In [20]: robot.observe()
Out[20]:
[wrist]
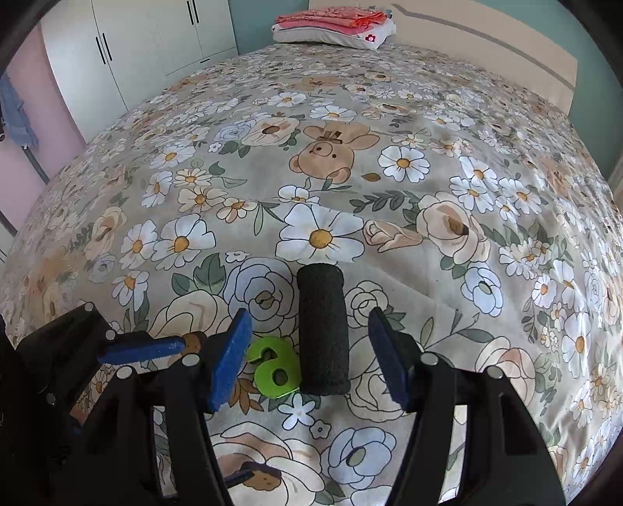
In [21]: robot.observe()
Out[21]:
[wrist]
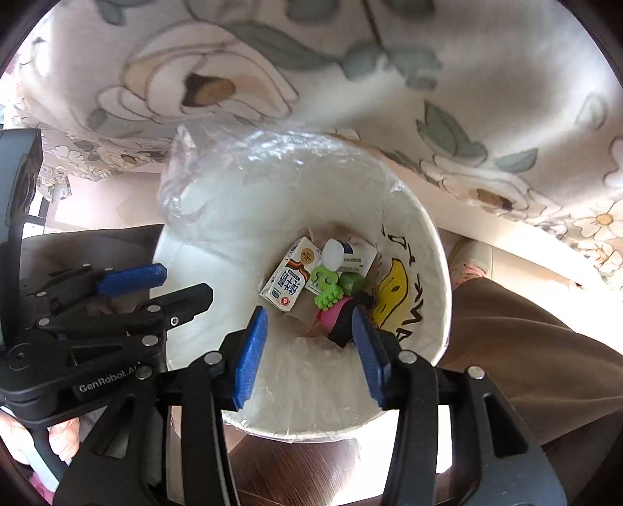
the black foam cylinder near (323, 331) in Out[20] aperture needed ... 0.03 m
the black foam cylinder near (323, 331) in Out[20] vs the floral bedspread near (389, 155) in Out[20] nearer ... The black foam cylinder
